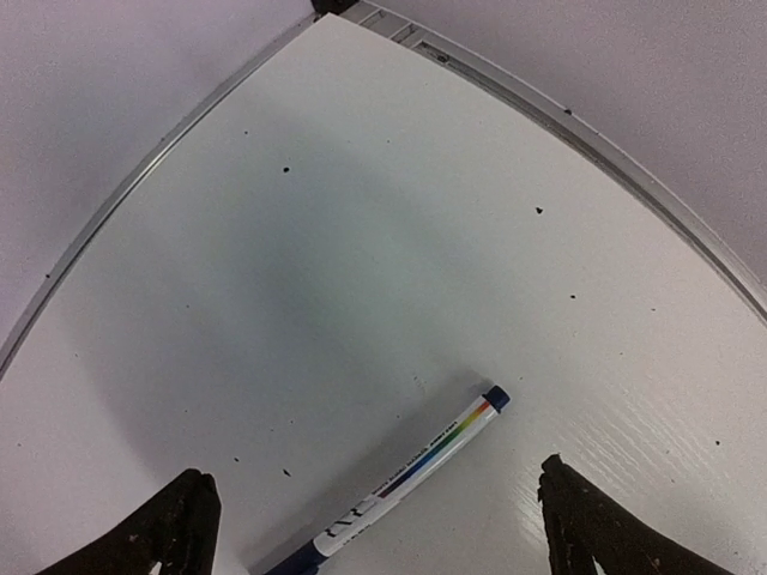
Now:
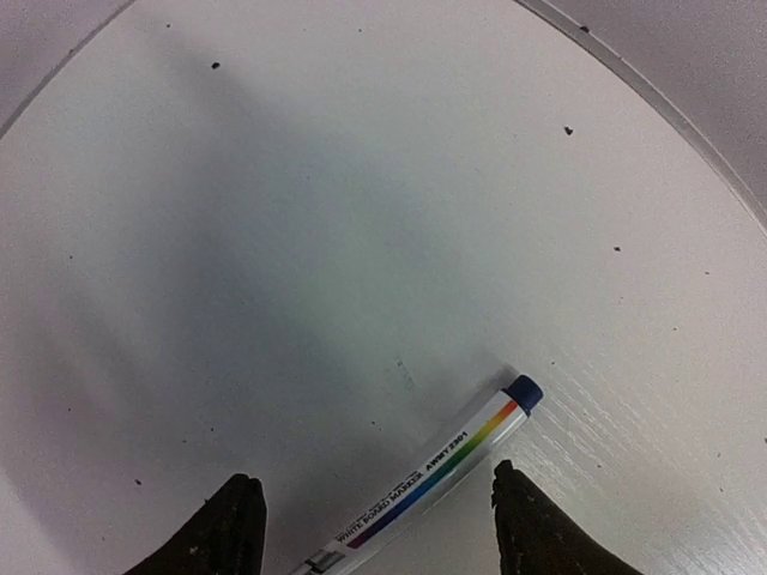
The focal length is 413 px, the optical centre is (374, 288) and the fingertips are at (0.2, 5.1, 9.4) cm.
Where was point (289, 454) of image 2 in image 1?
[342, 437]
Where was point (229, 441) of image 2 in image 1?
[304, 429]
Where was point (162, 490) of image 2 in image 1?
[255, 465]
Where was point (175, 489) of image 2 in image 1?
[264, 463]
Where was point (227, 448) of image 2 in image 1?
[302, 434]
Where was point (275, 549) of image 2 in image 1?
[329, 501]
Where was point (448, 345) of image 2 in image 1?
[447, 365]
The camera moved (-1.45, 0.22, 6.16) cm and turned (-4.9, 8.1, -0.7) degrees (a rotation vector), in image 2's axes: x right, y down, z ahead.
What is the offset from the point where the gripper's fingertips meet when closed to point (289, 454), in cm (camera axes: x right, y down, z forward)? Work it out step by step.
Match in image 1: (342, 437)
Lens distortion: small
With the camera's turn undone = (342, 437) rotated by (4.9, -8.1, 0.7) degrees = (282, 400)
Disparity in y = 400 - 454 = -54 px
Pixels from centre = 400 - 288 = 112 px
Depth = (focal length * move down - pixels from centre * move ahead) / disparity = (413 * 0.22 - 112 * 6.16) / (-54) = (90.86 - 689.92) / (-54) = -599.06 / (-54) = 11.1 cm
Right of the camera ≈ -2.4 cm
Down from the camera ≈ 4.8 cm
From the fingertips = (right, down, depth) - fingertips = (-2.4, 4.8, 11.1) - (0.2, 5.1, 9.4) = (-2.6, -0.3, 1.7) cm
Between the fingers? no
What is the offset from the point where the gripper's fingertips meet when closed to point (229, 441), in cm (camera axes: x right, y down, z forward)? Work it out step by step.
Match in image 1: (304, 429)
Lens distortion: too large to triangulate
Depth ≈ 10.6 cm
Right of the camera ≈ -4.1 cm
Down from the camera ≈ 4.3 cm
From the fingertips = (right, down, depth) - fingertips = (-4.1, 4.3, 10.6) - (0.2, 5.1, 9.4) = (-4.3, -0.8, 1.2) cm
Between the fingers? maybe
